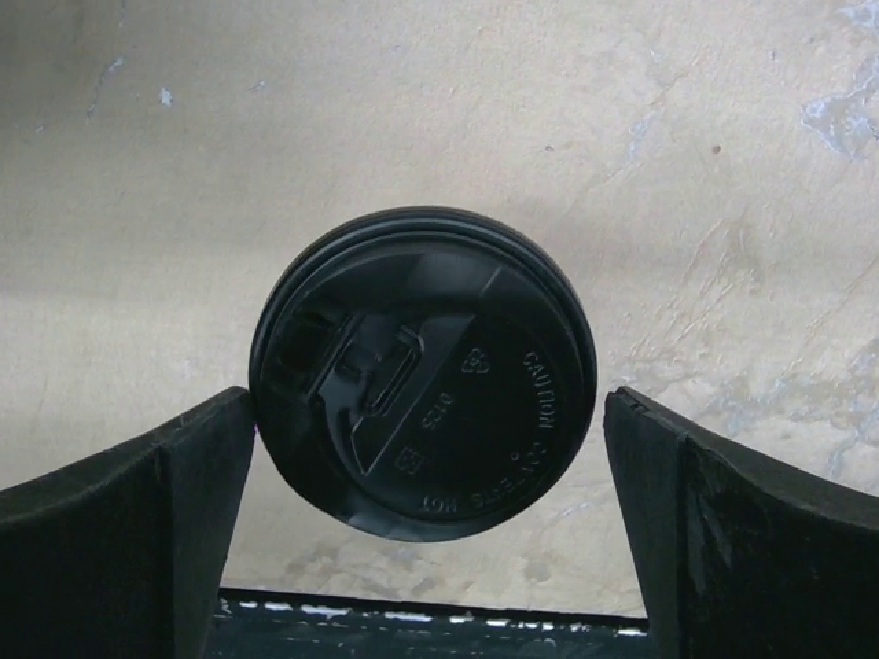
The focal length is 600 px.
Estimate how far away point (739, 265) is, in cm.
25.4
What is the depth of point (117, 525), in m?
0.09
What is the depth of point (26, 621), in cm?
6.7
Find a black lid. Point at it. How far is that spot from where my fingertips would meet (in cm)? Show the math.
Where the fingertips would meet: at (429, 400), depth ≈ 15.0 cm
Black lid: at (426, 371), depth ≈ 14.1 cm
Forward = object depth − fingertip depth = 14.1 − 15.0 = -0.9 cm
Right of the fingertips ≈ -0.1 cm
Down from the fingertips ≈ -0.8 cm
Straight-line distance = √(forward² + right² + down²) = √((-0.9)² + (-0.1)² + (-0.8)²) = 1.2 cm
